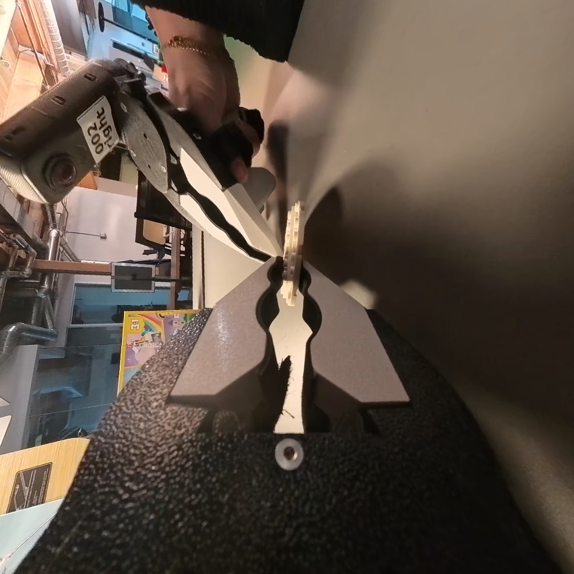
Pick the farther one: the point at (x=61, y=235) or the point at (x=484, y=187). the point at (x=61, y=235)
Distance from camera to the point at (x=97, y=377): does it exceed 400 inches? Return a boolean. false
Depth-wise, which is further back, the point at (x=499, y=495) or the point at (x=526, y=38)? the point at (x=526, y=38)
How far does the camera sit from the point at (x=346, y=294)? 4.1 inches
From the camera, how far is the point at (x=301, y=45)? 7.5 inches
